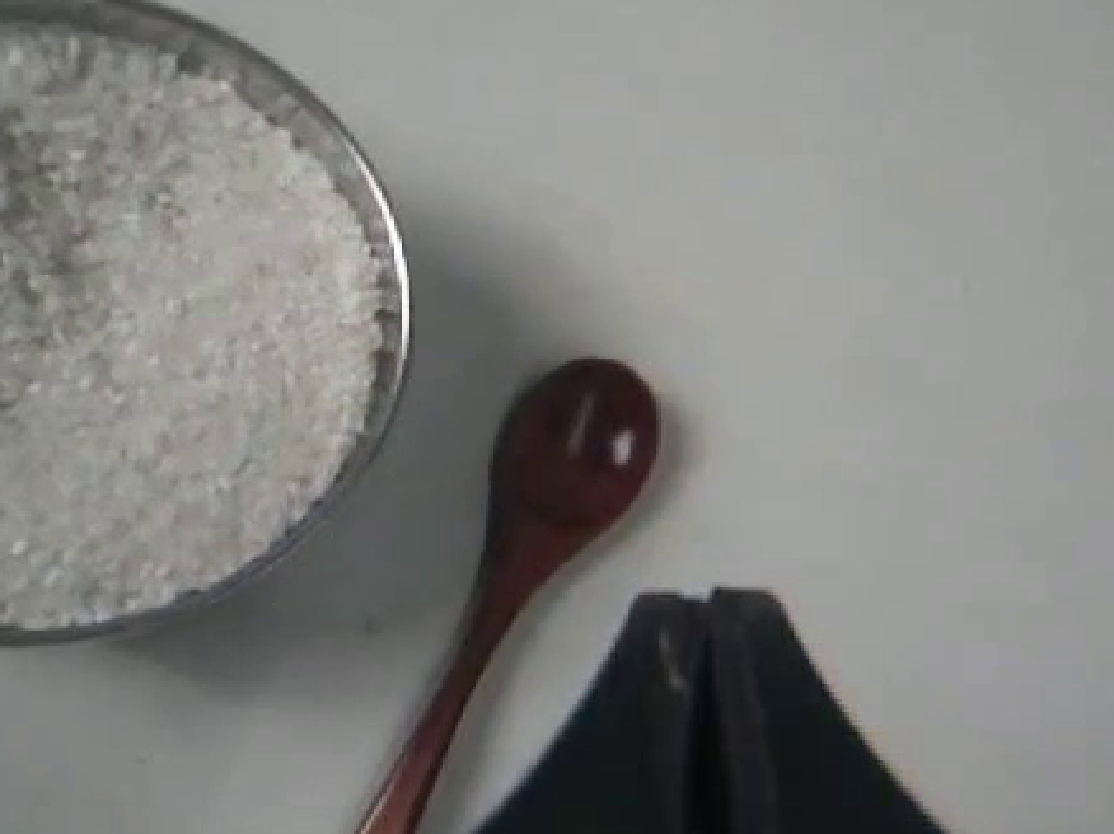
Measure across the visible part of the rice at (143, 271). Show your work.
Physical size: about 12.5 cm
Opposite edges: (143, 47), (143, 608)
Apparent size = 608 - 47 = 561 px
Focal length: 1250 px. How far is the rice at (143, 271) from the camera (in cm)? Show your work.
Depth = focal length * physical size / apparent size = 1250 * 12.5 / 561 = 27.9 cm
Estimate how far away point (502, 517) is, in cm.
33.3
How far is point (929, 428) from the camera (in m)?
0.406
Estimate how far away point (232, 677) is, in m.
0.300
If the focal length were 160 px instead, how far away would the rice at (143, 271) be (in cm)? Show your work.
Depth = focal length * physical size / apparent size = 160 * 12.5 / 561 = 3.6 cm
